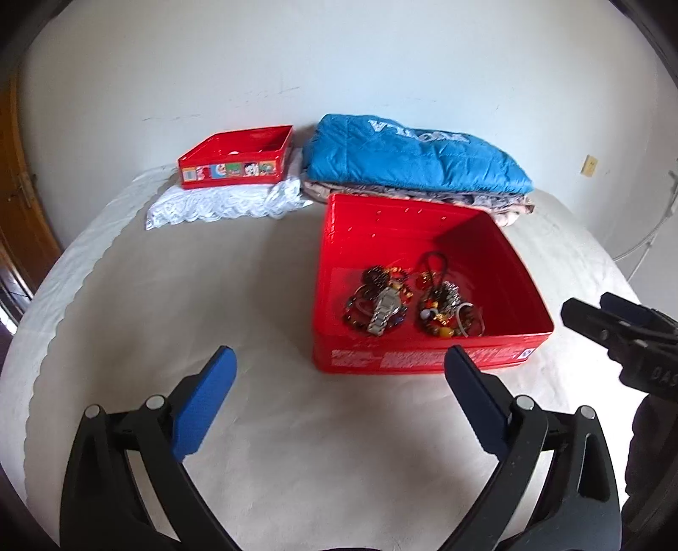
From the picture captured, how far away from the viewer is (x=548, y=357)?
246 millimetres

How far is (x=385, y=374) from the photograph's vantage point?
238 millimetres

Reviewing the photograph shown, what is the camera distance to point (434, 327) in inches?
10.78

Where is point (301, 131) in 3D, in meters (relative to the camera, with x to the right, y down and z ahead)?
(-0.104, -0.396, 0.616)

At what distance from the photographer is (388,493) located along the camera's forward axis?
15.8cm

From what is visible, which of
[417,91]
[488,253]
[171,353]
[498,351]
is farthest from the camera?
[417,91]

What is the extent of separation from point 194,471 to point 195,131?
784 millimetres

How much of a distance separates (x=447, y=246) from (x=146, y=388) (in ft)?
1.486

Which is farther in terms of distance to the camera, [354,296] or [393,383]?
[354,296]

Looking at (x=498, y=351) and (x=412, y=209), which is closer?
(x=498, y=351)

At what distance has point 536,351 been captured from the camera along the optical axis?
25.3cm

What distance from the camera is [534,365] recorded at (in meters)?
0.240

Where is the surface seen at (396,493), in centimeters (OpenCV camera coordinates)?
(4.7, 17.8, 15.7)

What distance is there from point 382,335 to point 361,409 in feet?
0.277

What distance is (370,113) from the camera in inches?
22.97

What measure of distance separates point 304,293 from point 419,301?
5.47 inches

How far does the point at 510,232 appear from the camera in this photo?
0.439 meters

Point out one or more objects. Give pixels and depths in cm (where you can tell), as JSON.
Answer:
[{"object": "silver watch", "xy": [384, 312], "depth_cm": 27.4}, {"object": "white lace cloth", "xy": [220, 205]}, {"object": "red tin box", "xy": [424, 360], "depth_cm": 21.6}, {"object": "folded blue jacket", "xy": [415, 154], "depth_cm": 42.1}]
